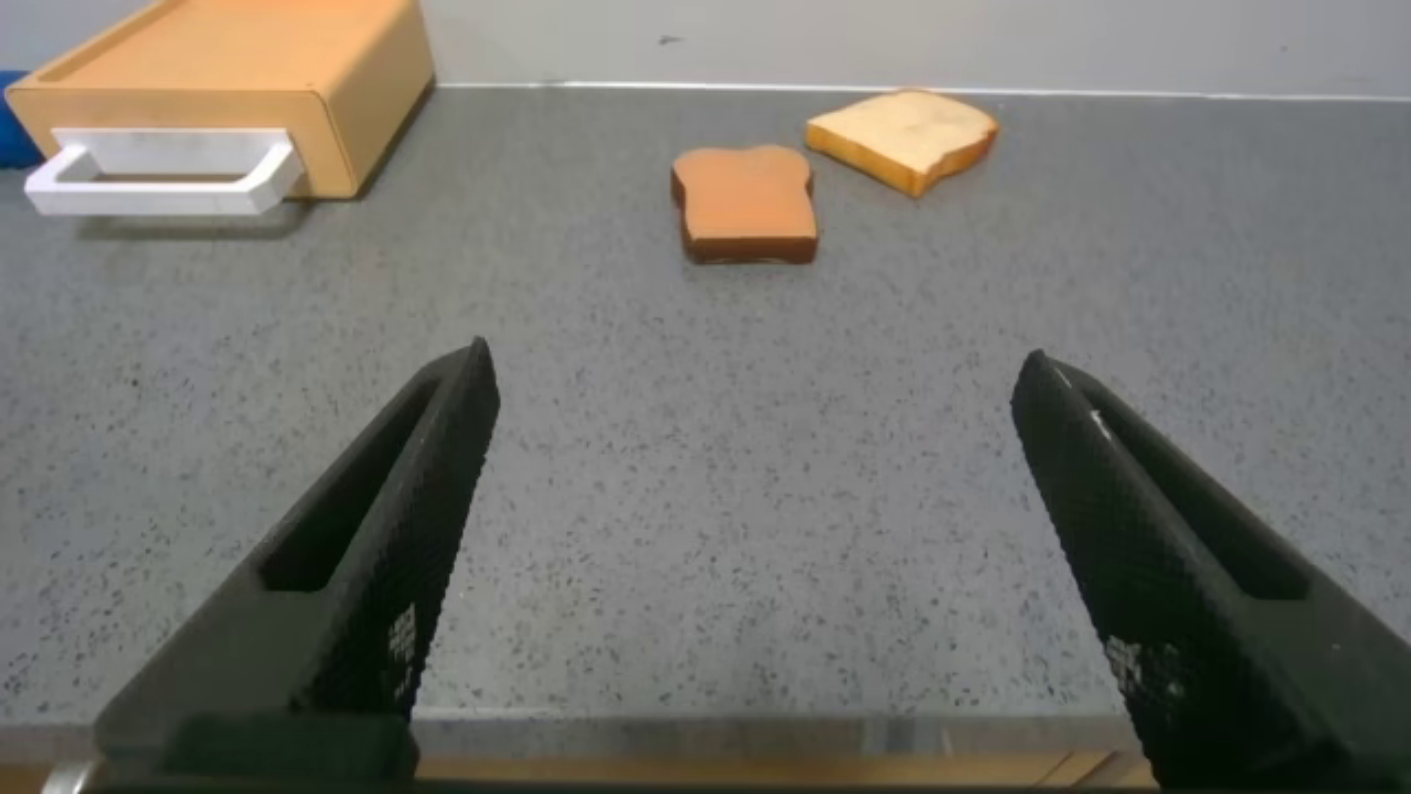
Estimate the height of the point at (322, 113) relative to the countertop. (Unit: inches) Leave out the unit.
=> 2.5
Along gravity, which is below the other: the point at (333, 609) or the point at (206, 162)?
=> point at (206, 162)
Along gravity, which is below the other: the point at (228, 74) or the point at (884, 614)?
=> point at (884, 614)
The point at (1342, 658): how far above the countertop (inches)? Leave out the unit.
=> 7.6
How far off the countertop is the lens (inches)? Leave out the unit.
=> 10.2
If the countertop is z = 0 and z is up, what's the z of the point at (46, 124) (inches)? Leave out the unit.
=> 2.2
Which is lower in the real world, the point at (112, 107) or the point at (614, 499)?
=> point at (614, 499)
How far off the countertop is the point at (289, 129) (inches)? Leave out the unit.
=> 2.2
